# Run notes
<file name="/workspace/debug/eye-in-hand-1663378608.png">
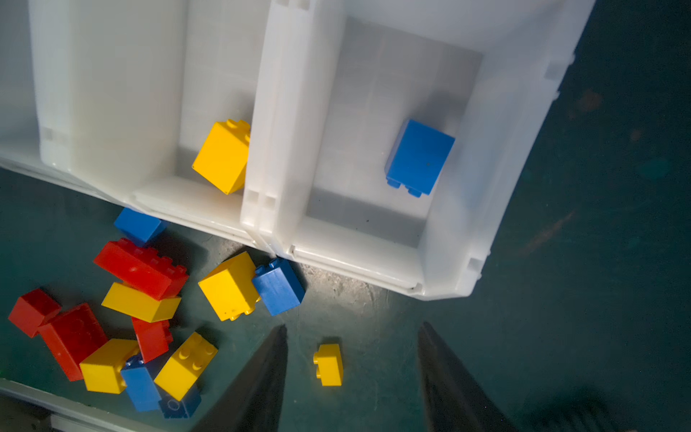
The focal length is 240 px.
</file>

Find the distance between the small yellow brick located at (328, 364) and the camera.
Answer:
around 0.230 meters
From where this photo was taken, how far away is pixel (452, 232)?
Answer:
around 0.147 meters
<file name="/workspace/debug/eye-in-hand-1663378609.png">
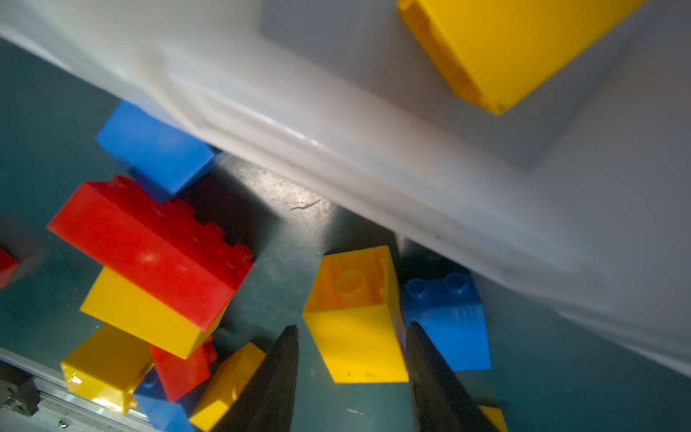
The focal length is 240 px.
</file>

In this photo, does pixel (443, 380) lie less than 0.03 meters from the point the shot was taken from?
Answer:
no
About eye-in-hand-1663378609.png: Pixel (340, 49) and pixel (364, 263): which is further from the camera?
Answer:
pixel (364, 263)
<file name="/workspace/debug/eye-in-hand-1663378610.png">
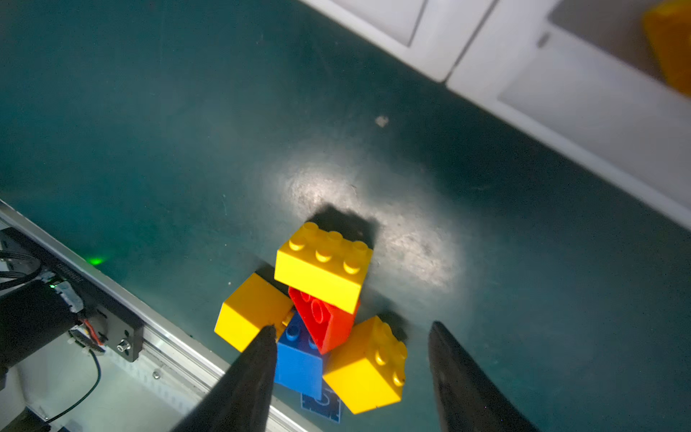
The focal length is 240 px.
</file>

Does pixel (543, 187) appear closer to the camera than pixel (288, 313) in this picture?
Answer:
yes
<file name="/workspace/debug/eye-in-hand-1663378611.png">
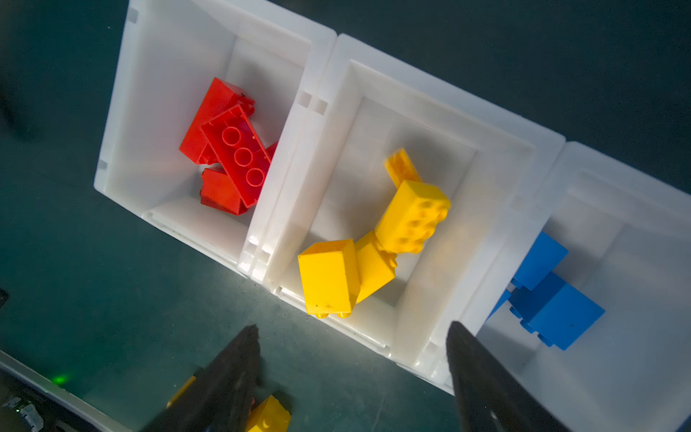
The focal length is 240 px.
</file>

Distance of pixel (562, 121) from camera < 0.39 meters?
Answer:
yes
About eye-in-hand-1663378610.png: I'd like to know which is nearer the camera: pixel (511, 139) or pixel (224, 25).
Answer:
pixel (511, 139)
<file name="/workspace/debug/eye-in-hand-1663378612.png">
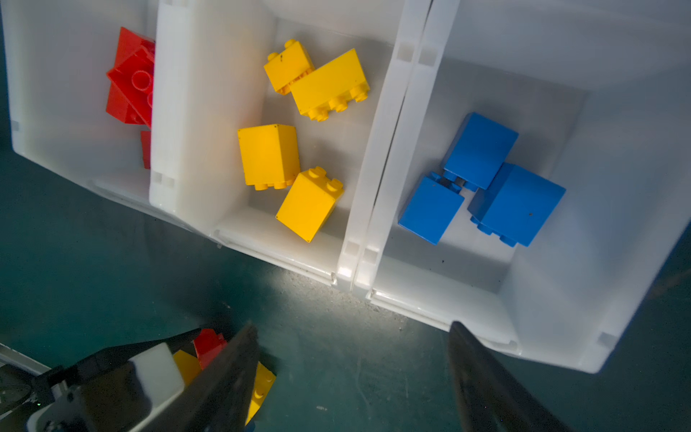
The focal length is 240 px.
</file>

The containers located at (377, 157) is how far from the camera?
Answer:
around 0.115 meters
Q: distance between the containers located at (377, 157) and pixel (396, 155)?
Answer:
around 0.009 meters
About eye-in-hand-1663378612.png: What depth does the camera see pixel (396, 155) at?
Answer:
around 0.113 meters
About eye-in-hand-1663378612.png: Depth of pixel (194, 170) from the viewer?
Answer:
around 0.149 meters
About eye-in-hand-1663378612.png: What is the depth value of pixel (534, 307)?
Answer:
around 0.150 meters
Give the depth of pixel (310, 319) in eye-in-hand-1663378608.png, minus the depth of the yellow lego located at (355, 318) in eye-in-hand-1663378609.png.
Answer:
0.153 meters
